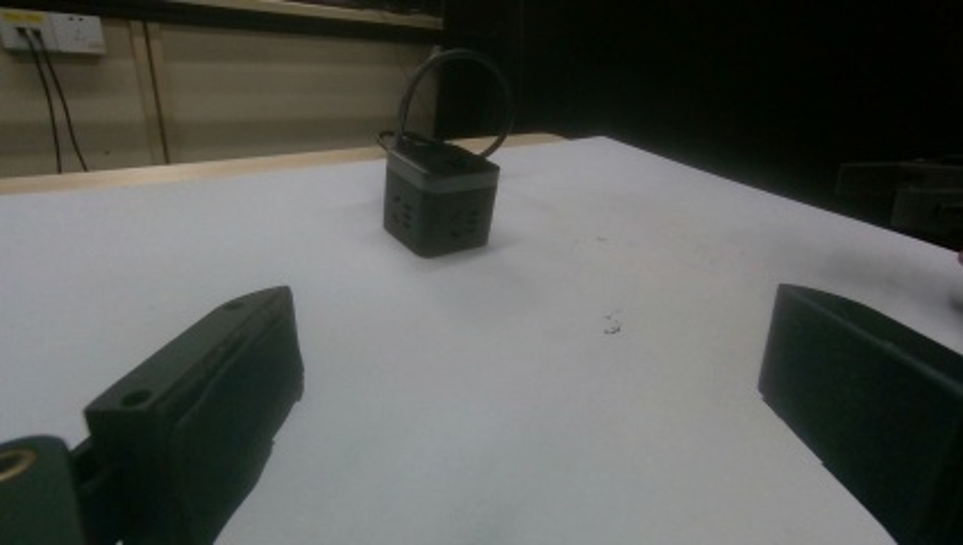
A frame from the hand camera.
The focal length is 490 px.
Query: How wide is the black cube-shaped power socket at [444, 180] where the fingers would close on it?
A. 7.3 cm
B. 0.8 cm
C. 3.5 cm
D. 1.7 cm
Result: A
